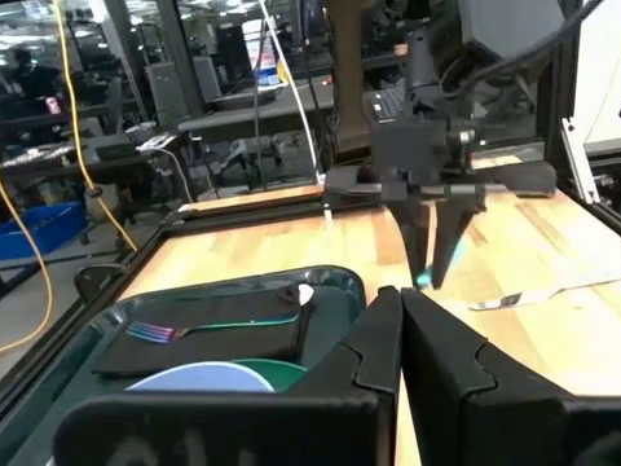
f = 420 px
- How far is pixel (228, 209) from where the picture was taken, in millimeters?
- approximately 885mm
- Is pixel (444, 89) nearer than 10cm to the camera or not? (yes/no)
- no
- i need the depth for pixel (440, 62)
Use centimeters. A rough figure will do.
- approximately 30cm
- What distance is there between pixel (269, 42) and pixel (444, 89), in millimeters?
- approximately 1233mm
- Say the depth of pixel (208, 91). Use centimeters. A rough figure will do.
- approximately 126cm
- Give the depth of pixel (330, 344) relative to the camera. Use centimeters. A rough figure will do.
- approximately 46cm
